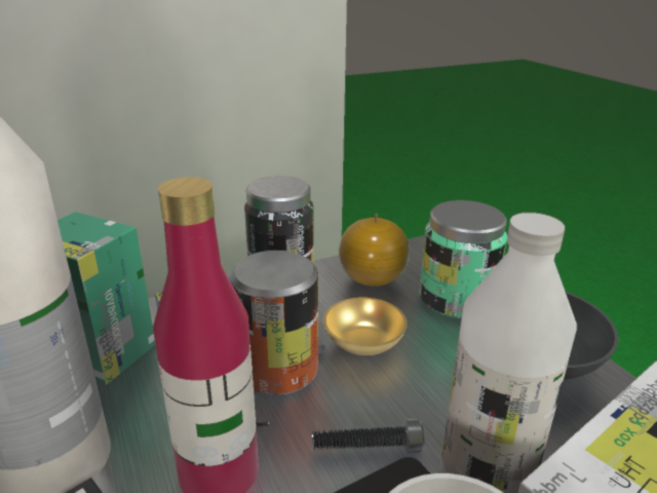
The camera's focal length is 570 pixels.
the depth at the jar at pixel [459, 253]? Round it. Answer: 57 cm.
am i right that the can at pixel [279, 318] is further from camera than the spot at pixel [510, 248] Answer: Yes.
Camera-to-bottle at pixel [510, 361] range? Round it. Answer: 34 cm.
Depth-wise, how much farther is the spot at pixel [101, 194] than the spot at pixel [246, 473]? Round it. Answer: 45 cm.
